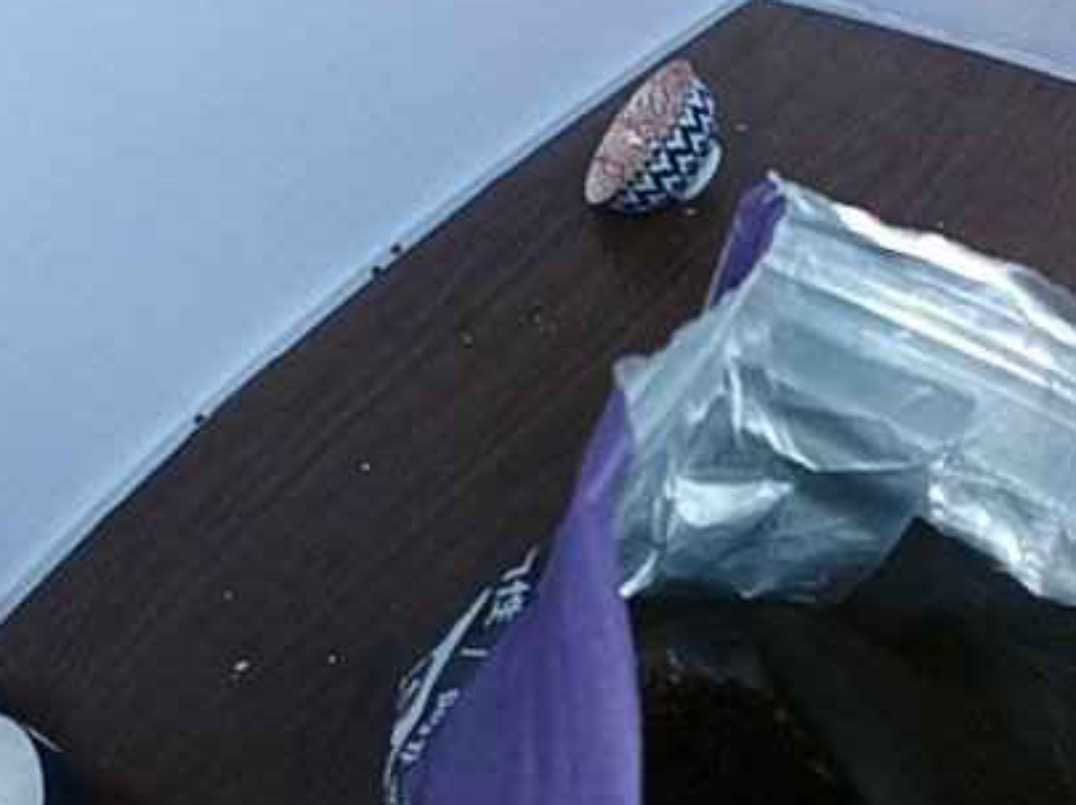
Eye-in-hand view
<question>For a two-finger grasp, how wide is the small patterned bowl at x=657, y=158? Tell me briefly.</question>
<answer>About 10.0 cm, judging by the image.</answer>
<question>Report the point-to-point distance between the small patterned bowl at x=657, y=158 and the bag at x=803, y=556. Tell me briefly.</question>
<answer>Approximately 40.8 cm.</answer>
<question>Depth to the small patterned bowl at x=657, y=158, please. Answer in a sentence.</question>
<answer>The depth is 54.5 cm.</answer>
